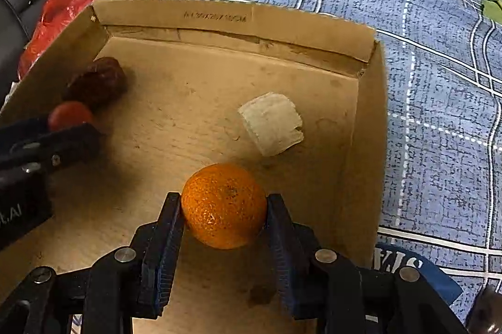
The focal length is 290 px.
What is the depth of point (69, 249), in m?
0.130
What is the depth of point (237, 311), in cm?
10.8
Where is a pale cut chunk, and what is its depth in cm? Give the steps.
Pixel: (271, 123)
Endpoints: (259, 96), (287, 149)
Size in pixels = sqrt((287 - 259)**2 + (149 - 96)**2) = 60 px
Physical size ~ 2.8 cm
Distance = focal length * physical size / size in pixels = 290 * 2.8 / 60 = 13.5 cm
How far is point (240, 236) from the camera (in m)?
0.105
